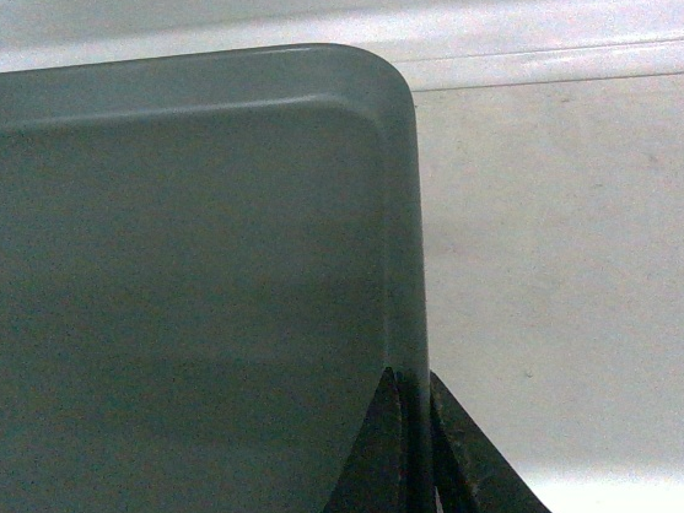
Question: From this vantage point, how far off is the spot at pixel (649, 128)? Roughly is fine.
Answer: The spot at pixel (649, 128) sits about 25 centimeters away.

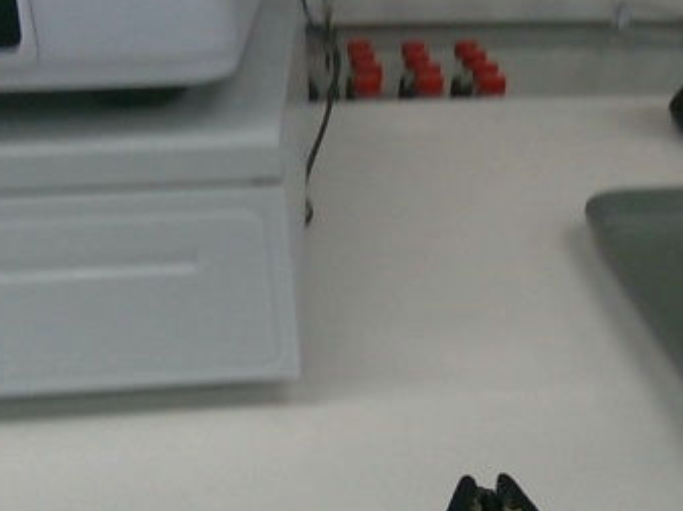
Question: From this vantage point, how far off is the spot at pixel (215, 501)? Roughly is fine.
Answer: The spot at pixel (215, 501) sits about 28 centimeters away.

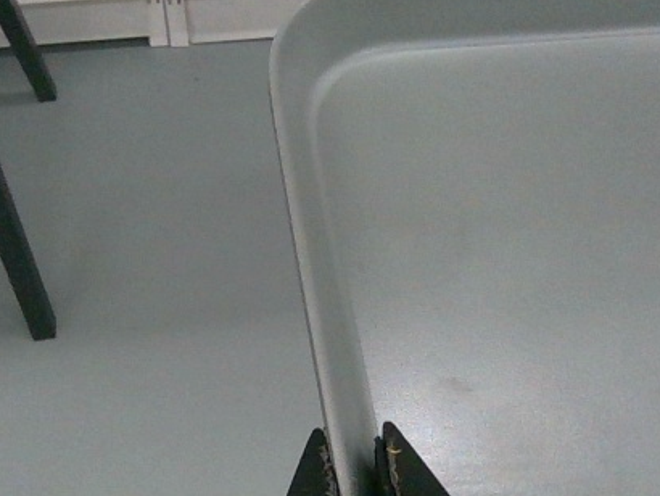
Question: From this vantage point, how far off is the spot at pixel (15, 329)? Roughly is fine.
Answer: The spot at pixel (15, 329) sits about 101 centimeters away.

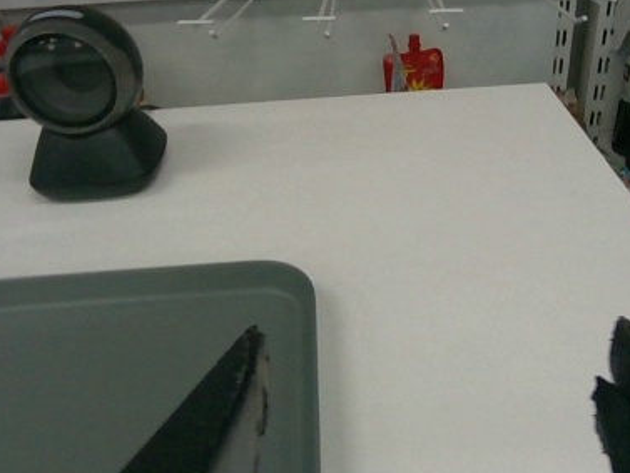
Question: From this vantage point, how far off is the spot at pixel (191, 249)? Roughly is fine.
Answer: The spot at pixel (191, 249) sits about 46 centimeters away.

